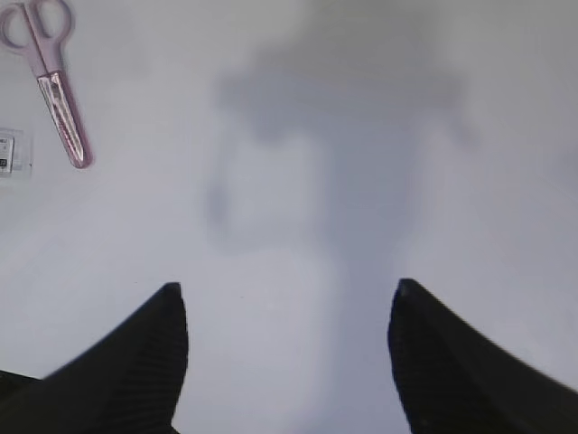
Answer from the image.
[request] Camera-to-pink scissors at (x=49, y=86) range, in m? No need to be exact. Format: JSON
[reply] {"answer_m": 0.32}
[request] Camera-to-spot at (x=154, y=214) range, in m? No need to be exact. Format: JSON
[reply] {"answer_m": 0.33}
[request] Camera-to-spot at (x=119, y=20) range, in m? No need to be exact. Format: JSON
[reply] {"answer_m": 0.32}
[request] Camera-to-spot at (x=536, y=212) range, in m? No need to be exact. Format: JSON
[reply] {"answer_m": 0.32}
